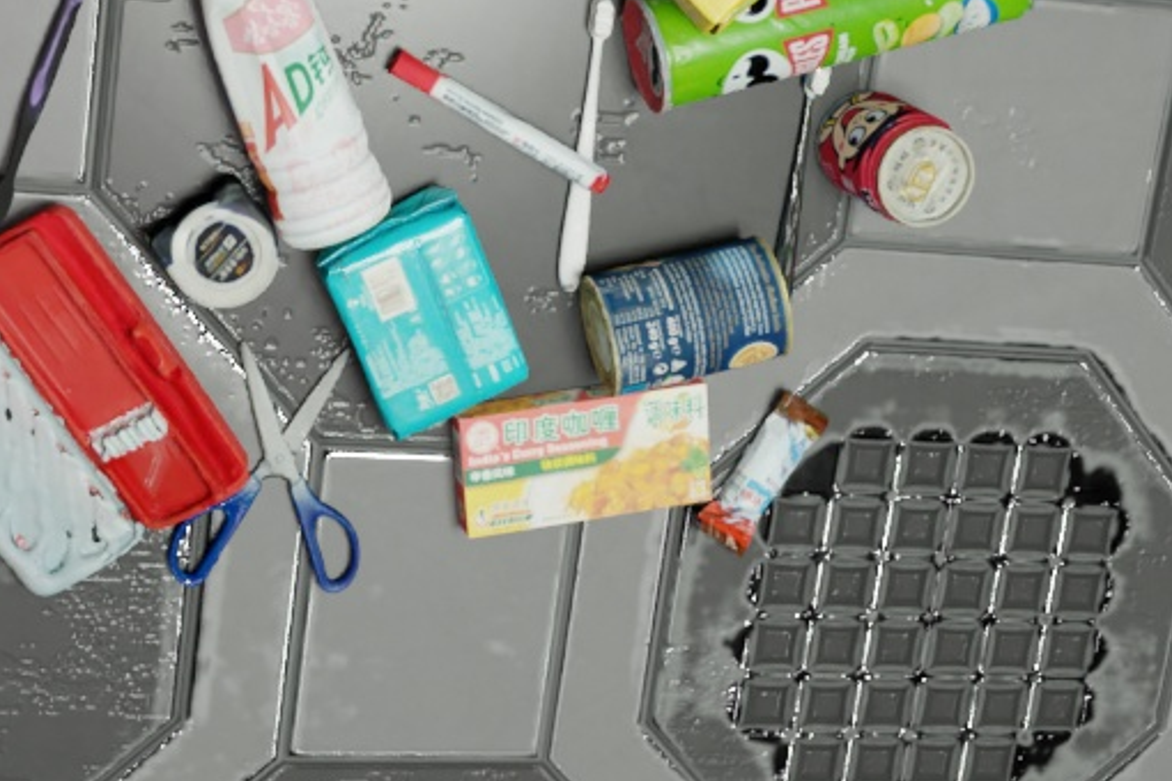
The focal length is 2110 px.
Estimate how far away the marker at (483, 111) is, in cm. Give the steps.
Edges: (389, 58), (607, 186)
True span across the line of sight ≈ 14.6 cm
Span in pixels = √((607 − 389)² + (186 − 58)²) = 253 px
Depth = focal length × true span ÷ span in pixels = 2110 × 14.6 ÷ 253 = 121.8 cm
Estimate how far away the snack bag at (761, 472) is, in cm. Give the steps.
Edges: (811, 403), (717, 538)
True span across the line of sight ≈ 10.3 cm
Span in pixels = √((811 − 717)² + (538 − 403)²) = 165 px
Depth = focal length × true span ÷ span in pixels = 2110 × 10.3 ÷ 165 = 131.7 cm
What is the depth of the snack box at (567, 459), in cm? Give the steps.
Edges: (455, 474), (709, 440)
True span across the line of sight ≈ 15.6 cm
Span in pixels = √((709 − 455)² + (474 − 440)²) = 256 px
Depth = focal length × true span ÷ span in pixels = 2110 × 15.6 ÷ 256 = 128.6 cm
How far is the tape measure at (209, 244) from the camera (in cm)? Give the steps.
Edges: (173, 288), (265, 213)
True span across the line of sight ≈ 6.7 cm
Span in pixels = √((265 − 173)² + (288 − 213)²) = 119 px
Depth = focal length × true span ÷ span in pixels = 2110 × 6.7 ÷ 119 = 118.8 cm
